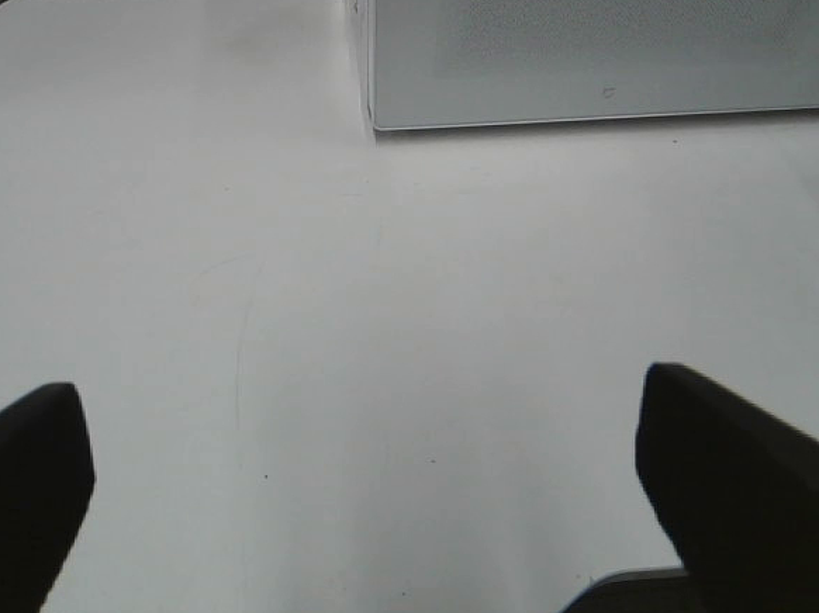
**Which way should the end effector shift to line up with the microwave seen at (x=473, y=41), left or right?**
Right, as far as I can tell.

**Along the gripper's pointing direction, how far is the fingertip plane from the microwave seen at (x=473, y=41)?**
About 0.405 meters.

